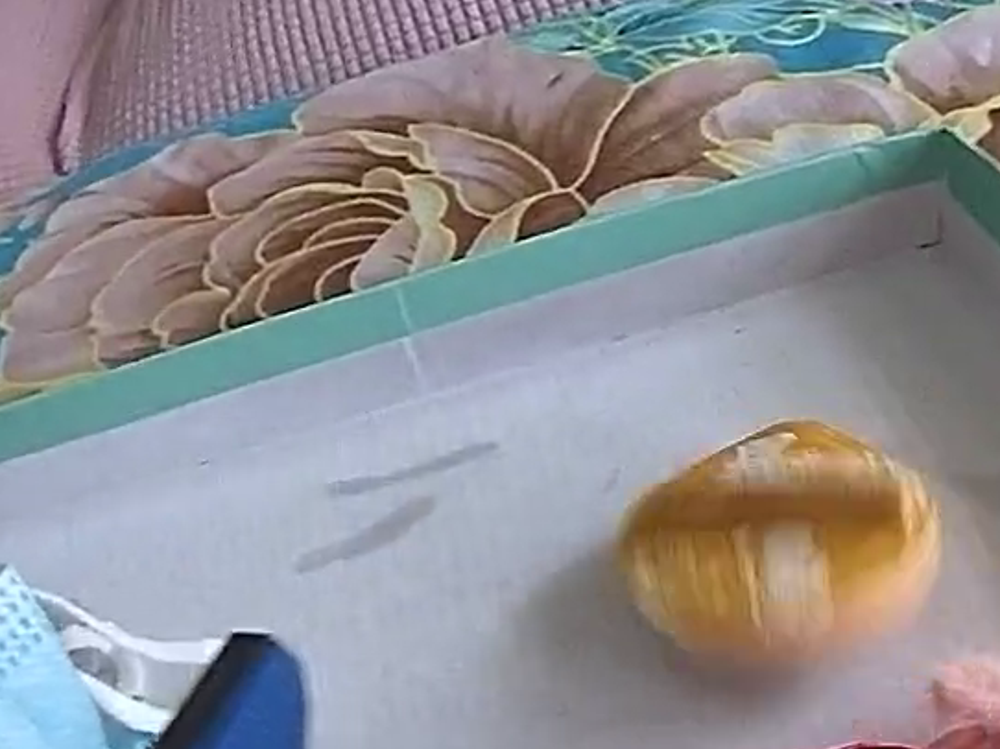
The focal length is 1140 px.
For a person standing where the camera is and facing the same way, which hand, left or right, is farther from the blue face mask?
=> right
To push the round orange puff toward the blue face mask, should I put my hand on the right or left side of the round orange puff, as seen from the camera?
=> right
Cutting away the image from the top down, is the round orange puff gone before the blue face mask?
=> yes
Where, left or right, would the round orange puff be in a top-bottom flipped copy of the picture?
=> right
